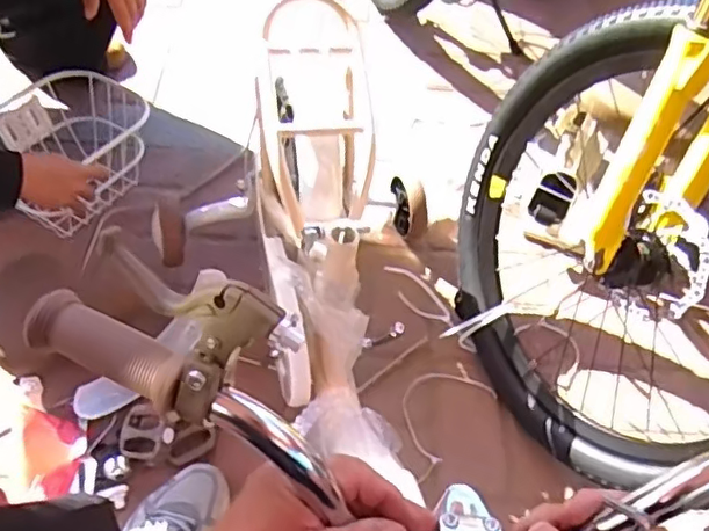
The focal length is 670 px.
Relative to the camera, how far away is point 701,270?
2.431 ft

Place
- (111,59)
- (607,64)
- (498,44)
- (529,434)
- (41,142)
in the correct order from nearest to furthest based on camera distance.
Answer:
(607,64) → (529,434) → (41,142) → (111,59) → (498,44)

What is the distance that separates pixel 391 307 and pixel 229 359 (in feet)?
2.166

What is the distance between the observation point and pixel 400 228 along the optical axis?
41.84 inches

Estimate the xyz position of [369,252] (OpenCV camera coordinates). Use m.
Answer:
(0.024, -0.021, 1.049)

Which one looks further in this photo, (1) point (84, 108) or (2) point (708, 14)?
(1) point (84, 108)

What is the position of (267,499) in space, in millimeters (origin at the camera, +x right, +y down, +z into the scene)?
(-47, 127, 365)

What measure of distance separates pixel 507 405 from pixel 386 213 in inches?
13.66

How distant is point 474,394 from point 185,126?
74.2 cm

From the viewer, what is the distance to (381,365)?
940 mm

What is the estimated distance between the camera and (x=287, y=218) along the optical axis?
77.2cm

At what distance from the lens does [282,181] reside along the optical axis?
0.739 meters

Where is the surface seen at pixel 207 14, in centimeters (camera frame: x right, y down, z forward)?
(-29.3, -50.0, 134.1)

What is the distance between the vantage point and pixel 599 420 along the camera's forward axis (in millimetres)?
819

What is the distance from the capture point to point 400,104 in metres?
1.259

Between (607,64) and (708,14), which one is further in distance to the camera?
(607,64)

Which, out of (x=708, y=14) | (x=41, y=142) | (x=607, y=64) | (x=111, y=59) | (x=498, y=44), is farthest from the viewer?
(x=498, y=44)

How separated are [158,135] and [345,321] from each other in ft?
2.275

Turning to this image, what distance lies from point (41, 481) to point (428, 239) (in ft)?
2.007

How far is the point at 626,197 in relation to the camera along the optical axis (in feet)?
2.260

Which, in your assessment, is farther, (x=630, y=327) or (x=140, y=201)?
(x=140, y=201)

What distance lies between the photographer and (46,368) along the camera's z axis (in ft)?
2.848

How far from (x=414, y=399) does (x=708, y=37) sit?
1.841 ft
